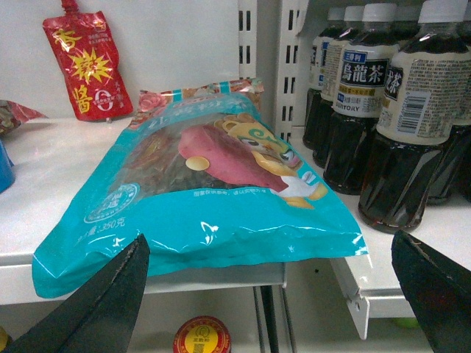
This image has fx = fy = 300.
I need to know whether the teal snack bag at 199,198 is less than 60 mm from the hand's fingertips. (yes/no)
No.

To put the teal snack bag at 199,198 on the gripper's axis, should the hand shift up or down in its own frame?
Down.

